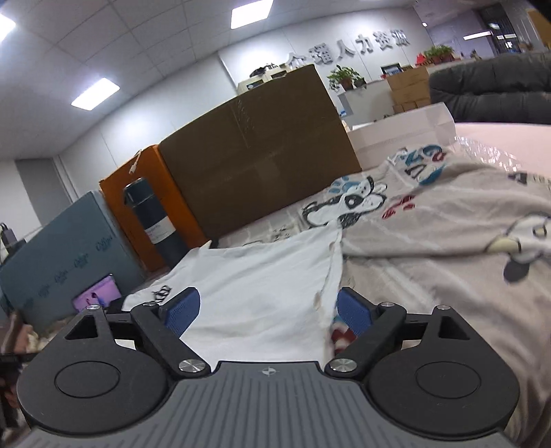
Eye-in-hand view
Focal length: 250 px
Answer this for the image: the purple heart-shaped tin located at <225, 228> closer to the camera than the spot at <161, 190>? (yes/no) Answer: Not in this picture
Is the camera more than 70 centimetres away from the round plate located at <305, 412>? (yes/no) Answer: Can't see any round plate
